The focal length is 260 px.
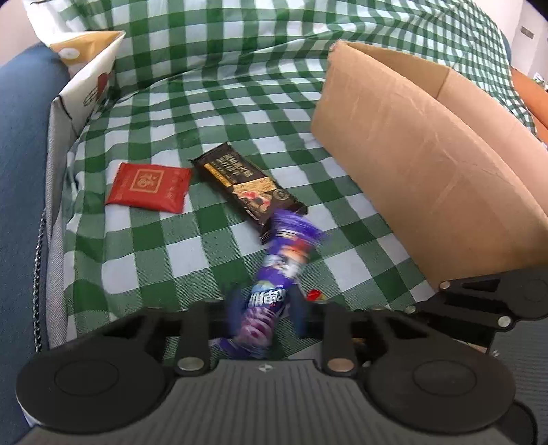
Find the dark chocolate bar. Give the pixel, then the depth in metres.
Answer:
[248, 187], 0.224 metres

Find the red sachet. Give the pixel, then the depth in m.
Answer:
(149,187), 0.218 m

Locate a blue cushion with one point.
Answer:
(21, 171)

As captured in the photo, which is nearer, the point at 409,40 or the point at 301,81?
the point at 301,81

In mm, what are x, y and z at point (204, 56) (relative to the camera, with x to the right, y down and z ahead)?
(-105, -290, 349)

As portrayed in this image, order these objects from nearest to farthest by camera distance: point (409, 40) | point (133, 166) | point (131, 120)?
point (133, 166), point (131, 120), point (409, 40)

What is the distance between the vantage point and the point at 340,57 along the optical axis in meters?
0.212

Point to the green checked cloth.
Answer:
[192,246]

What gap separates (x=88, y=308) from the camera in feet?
0.448

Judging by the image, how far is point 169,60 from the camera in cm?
32.9

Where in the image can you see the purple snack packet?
(274, 281)

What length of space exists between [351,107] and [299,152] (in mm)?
84

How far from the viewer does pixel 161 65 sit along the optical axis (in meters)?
0.330

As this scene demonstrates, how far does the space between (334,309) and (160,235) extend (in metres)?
0.160

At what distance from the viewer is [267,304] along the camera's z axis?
0.142 m

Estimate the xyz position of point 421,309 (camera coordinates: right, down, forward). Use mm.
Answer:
(91, 48, 125)

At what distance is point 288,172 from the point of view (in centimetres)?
26.7

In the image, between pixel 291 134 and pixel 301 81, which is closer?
pixel 291 134

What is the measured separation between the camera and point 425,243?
19.7 cm

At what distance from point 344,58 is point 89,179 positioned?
0.963 feet

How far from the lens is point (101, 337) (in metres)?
0.062

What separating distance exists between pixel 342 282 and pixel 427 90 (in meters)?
0.375

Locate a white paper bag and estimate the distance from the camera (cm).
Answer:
[89, 79], 20.6 cm
